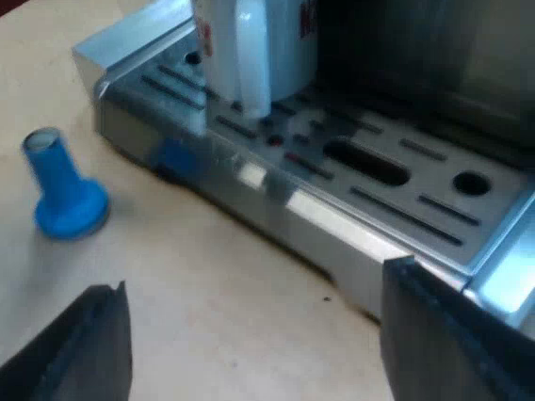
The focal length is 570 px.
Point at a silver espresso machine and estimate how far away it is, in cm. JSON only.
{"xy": [460, 43], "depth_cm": 33.5}
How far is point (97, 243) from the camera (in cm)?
38.9
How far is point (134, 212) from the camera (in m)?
0.405
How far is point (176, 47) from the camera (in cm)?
44.1
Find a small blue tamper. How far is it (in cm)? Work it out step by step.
Pixel: (64, 194)
Edges: (57, 128), (76, 237)
Apparent size = √((76 - 57)² + (237 - 128)²) = 111 px
Physical size ≈ 7.5 cm
Distance from the camera = focal length · physical size / apparent size = 570 · 7.5 / 111 = 38.5 cm
